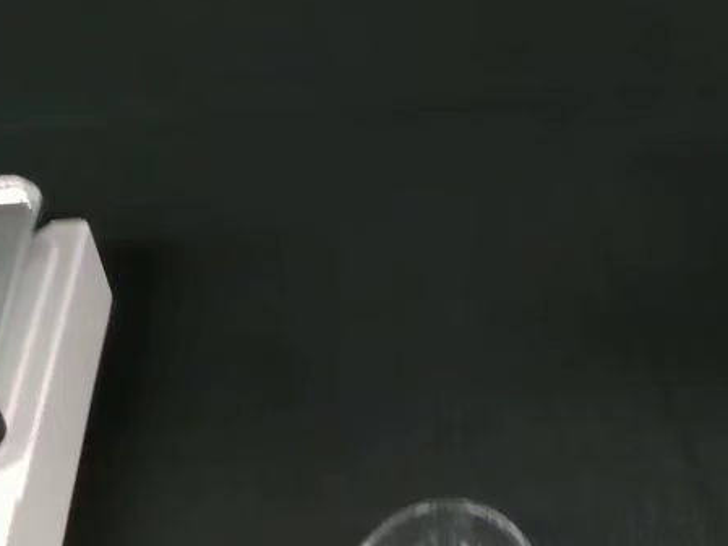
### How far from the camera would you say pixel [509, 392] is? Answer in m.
0.439m, roughly.

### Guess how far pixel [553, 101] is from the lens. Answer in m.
Depth: 0.620m.

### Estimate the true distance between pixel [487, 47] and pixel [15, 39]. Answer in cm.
That's roughly 32.1cm.

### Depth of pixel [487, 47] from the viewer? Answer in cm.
I'd say 67.3cm.

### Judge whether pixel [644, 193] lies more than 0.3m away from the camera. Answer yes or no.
yes

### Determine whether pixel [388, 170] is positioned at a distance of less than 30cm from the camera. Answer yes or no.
no

